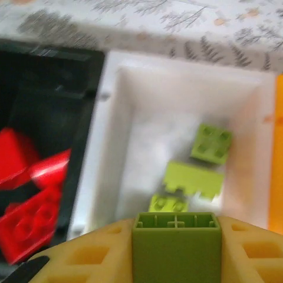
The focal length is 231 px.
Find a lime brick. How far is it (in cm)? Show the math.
Pixel: (176, 236)
Endpoints: (132, 247), (221, 247)
Size in pixels = 221 - 132 = 89 px
Physical size: about 2.9 cm
Depth = focal length * physical size / size in pixels = 231 * 2.9 / 89 = 7.5 cm
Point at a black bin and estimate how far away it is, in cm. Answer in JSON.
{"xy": [36, 77], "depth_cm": 20.1}
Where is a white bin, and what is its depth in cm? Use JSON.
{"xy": [124, 113], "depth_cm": 19.4}
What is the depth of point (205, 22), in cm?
25.8
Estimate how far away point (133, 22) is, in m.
0.255
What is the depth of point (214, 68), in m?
0.162
